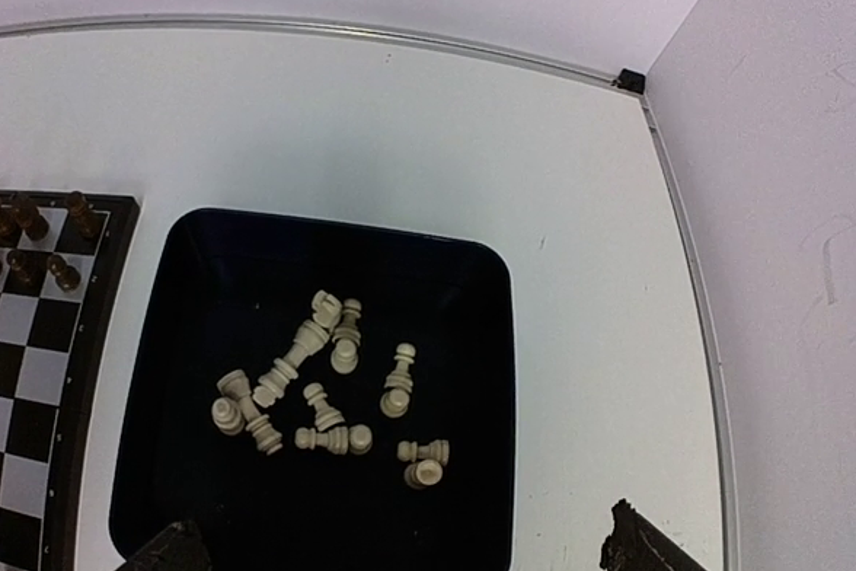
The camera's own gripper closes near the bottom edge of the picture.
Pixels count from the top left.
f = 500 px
Depth-wise, along the approach, the dark blue tray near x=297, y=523 lies in front of the fingers by 106 millimetres.
To be in line with the board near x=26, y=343, the fingertips should slide 223 millimetres left.
The approach depth from the fingertips to the board is about 144 millimetres.
From the hand's current position, the dark blue tray is to the left.
